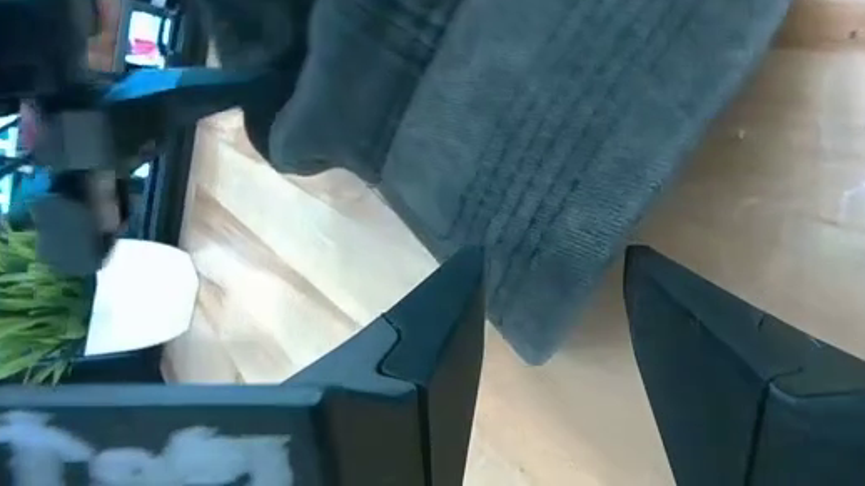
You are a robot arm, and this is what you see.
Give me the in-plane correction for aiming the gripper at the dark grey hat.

left by 0.2 centimetres, then up by 4.8 centimetres

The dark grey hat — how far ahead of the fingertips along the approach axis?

4.0 centimetres

